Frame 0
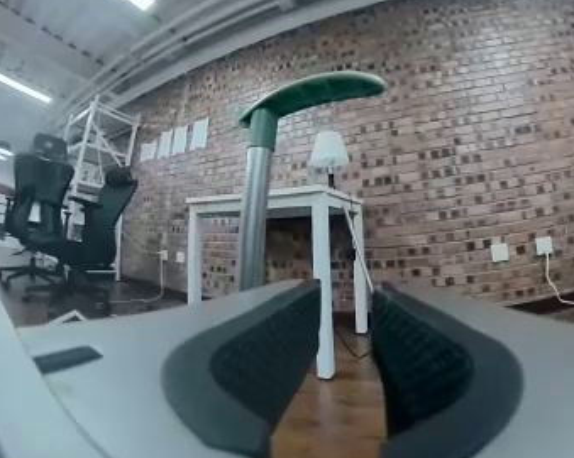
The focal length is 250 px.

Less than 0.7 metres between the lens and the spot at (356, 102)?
no
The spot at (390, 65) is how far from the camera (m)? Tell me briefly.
The spot at (390, 65) sits 1.37 metres from the camera.
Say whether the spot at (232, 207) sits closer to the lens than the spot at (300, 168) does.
yes
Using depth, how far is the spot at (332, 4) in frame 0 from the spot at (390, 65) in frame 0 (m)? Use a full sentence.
distance from the spot at (332, 4) in frame 0 to the spot at (390, 65) in frame 0 is roughly 0.90 metres
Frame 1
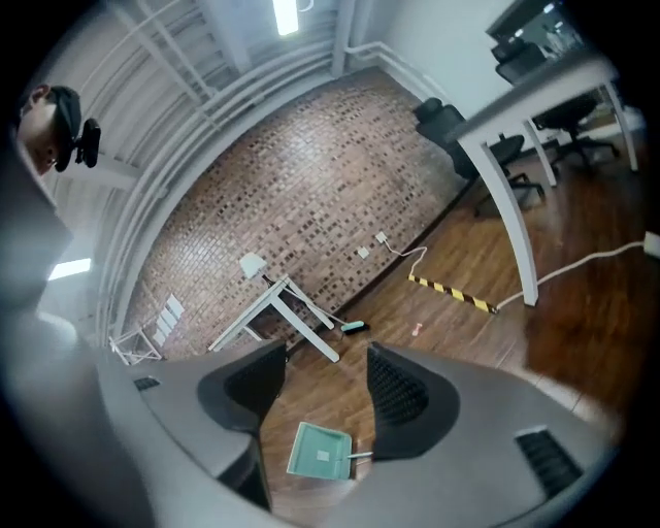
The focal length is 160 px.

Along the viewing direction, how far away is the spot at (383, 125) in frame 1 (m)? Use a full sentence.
Measured from the camera, the spot at (383, 125) in frame 1 is 1.44 metres away.
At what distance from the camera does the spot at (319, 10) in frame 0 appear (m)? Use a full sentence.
The camera is separated from the spot at (319, 10) in frame 0 by 1.65 metres.
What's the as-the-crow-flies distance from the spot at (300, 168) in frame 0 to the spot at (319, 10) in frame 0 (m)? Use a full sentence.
In the real scene, the spot at (300, 168) in frame 0 and the spot at (319, 10) in frame 0 are separated by 1.45 metres, point to point.
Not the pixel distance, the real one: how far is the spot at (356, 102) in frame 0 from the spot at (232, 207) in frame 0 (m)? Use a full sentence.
The Euclidean distance from the spot at (356, 102) in frame 0 to the spot at (232, 207) in frame 0 measures 1.06 metres.
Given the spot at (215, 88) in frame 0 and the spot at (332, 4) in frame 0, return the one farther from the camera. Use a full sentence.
Seen from the camera, of the spot at (215, 88) in frame 0 and the spot at (332, 4) in frame 0 the further one is the spot at (215, 88) in frame 0.
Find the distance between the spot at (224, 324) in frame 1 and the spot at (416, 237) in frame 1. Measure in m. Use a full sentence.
Taking depth into account, the spot at (224, 324) in frame 1 and the spot at (416, 237) in frame 1 are 2.48 metres apart.
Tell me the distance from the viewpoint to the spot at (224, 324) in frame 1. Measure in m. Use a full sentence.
The estimated depth of the spot at (224, 324) in frame 1 from the camera is 1.58 metres.
